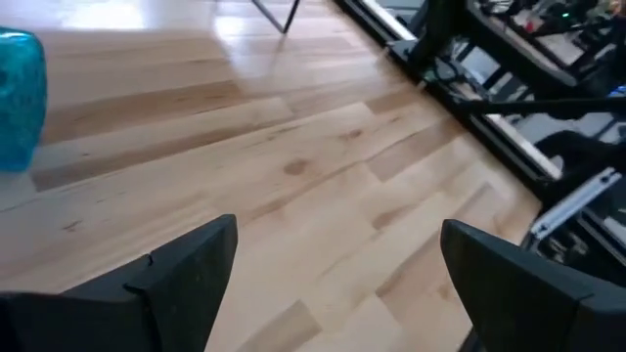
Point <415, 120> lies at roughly 21.6 inches from the camera.
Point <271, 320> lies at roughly 10.0 inches from the camera.
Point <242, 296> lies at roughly 10.1 inches from the camera.
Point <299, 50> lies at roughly 20.7 inches from the camera.
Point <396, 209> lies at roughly 15.5 inches from the camera.
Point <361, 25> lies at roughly 27.4 inches from the camera.
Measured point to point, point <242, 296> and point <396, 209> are 8.6 inches apart.
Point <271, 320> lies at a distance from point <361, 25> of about 25.4 inches.
